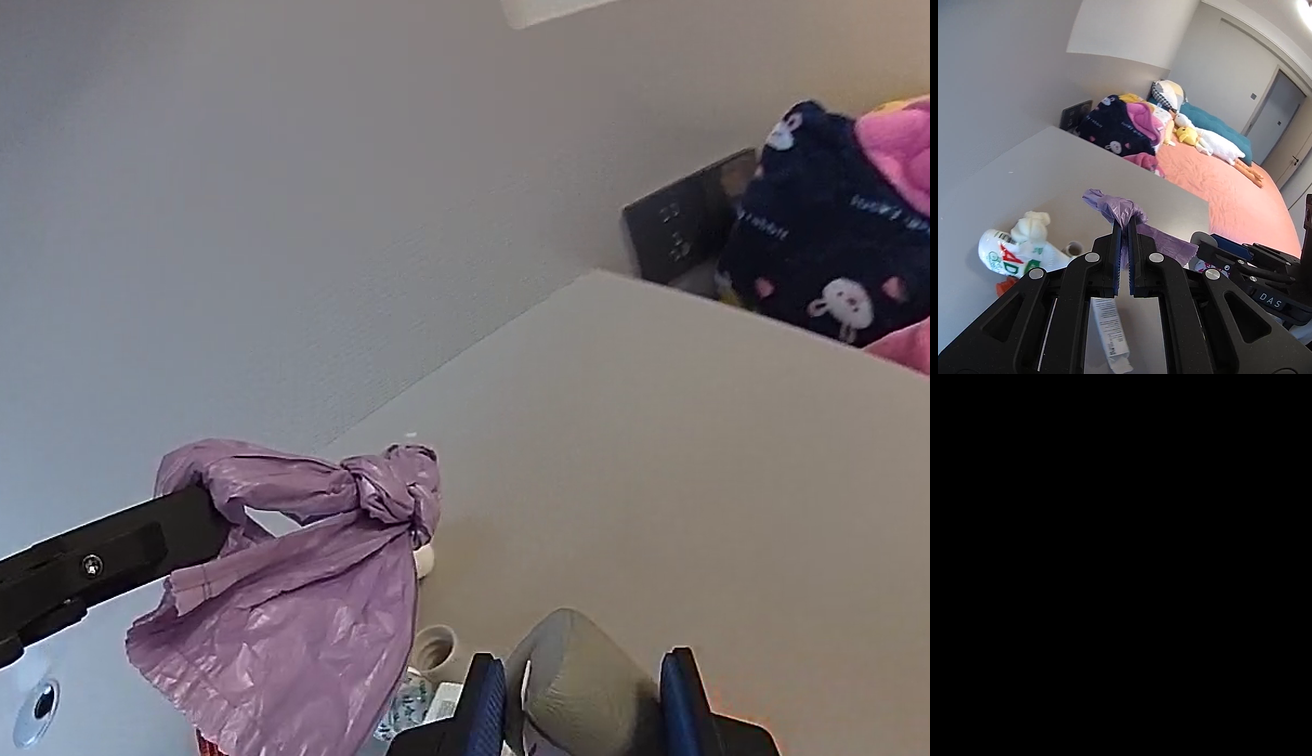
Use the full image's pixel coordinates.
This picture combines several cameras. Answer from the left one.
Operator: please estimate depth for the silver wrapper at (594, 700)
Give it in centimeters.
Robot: 9.9 cm
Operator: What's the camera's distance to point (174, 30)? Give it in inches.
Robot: 14.4 in
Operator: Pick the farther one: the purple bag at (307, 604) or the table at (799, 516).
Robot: The table
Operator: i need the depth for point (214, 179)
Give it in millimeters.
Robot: 411 mm
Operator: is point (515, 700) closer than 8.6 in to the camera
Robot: Yes
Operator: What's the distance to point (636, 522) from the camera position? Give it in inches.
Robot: 12.0 in
